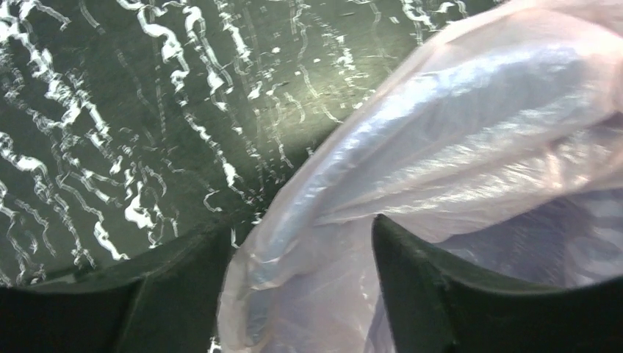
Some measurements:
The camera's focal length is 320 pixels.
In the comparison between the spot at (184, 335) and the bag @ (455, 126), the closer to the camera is the spot at (184, 335).
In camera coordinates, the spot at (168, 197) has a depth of 15 in.
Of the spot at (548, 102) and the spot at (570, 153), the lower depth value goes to the spot at (548, 102).
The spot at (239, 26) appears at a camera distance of 14 in.
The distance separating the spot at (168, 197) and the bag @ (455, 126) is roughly 14 in.
